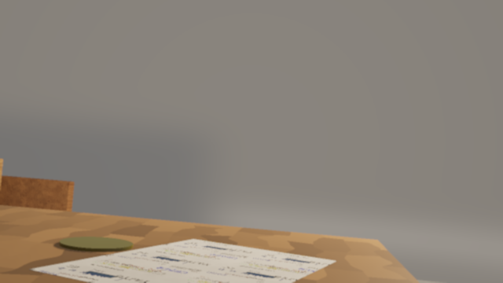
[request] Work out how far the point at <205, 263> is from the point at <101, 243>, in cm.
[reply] 14.2
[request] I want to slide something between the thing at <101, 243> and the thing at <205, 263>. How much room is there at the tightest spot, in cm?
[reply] 0.5
